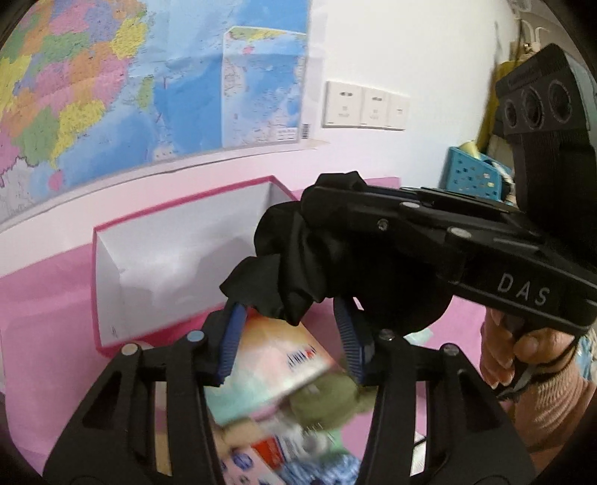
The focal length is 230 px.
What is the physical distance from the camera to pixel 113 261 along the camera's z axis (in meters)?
0.270

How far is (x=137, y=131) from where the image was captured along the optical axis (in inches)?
9.29

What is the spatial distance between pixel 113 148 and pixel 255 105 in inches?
8.49

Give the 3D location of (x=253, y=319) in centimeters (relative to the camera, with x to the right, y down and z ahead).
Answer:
(-3.7, 8.7, 22.4)

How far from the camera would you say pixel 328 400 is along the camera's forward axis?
15.2cm

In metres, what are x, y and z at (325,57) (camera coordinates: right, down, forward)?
(0.059, -0.290, 0.292)

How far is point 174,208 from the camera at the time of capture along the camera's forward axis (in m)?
0.285

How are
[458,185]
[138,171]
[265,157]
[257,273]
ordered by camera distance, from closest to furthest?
[257,273]
[138,171]
[265,157]
[458,185]

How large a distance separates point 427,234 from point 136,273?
36.5 centimetres

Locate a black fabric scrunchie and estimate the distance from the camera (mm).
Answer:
(299,257), 105 mm

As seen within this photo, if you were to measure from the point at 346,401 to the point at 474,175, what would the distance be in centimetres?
80.3

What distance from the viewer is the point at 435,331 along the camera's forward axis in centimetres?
26.7

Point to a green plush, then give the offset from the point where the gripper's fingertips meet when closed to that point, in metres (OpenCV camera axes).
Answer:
(328, 396), offset (0.033, 0.099, 0.024)

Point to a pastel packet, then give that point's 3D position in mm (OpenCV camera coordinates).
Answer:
(276, 362), at (-12, 115, 185)

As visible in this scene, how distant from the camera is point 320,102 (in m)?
0.343

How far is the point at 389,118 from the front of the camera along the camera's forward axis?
42.6cm

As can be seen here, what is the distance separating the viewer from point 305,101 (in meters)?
0.331

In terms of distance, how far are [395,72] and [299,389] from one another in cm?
56.3

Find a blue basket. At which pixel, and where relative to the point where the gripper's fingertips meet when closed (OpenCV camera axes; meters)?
(474, 170), offset (0.628, -0.254, 0.443)

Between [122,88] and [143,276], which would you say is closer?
[122,88]

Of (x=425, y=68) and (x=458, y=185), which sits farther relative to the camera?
(x=458, y=185)
